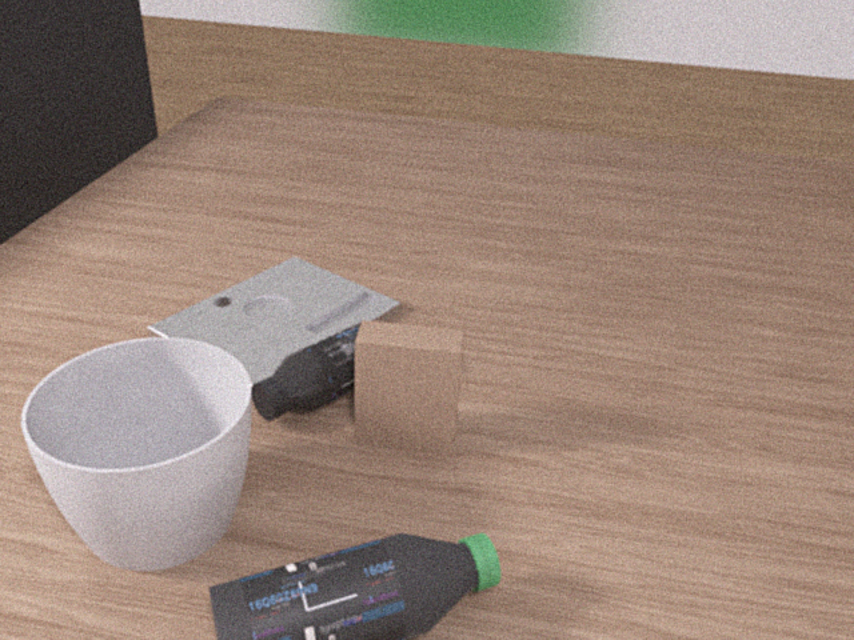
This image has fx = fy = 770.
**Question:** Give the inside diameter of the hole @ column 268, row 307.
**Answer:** 0.04 meters

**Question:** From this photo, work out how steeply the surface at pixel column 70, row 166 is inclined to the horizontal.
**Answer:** 90°

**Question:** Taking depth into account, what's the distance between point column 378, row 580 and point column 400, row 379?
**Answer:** 0.16 meters

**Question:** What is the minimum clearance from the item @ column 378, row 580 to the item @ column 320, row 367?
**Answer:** 0.15 meters

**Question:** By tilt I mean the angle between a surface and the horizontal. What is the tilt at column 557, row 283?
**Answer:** 0°

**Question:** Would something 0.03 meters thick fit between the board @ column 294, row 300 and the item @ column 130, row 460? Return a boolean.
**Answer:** true

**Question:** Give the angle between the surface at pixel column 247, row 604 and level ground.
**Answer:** 8°

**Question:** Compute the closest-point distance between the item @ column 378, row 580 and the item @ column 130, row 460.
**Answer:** 0.05 meters

